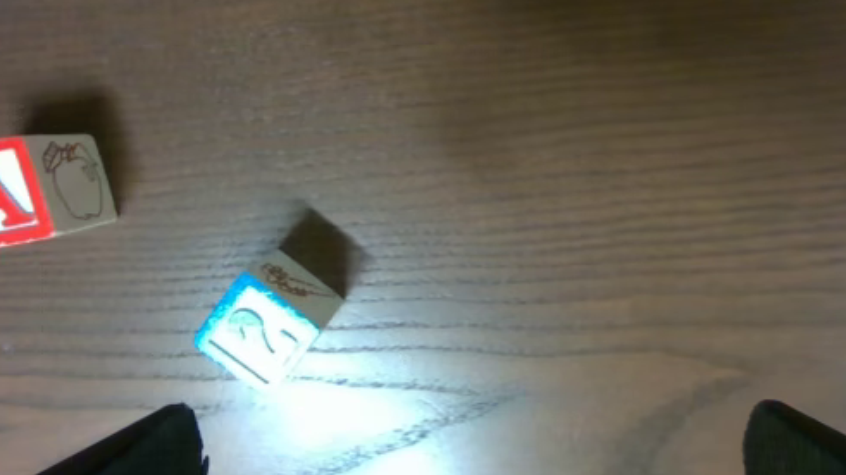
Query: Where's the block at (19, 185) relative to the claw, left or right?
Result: left
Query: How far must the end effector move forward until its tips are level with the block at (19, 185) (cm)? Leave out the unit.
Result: 7.6
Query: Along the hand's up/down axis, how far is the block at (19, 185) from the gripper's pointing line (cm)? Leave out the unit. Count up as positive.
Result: 2.1
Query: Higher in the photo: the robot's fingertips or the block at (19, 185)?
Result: the block at (19, 185)
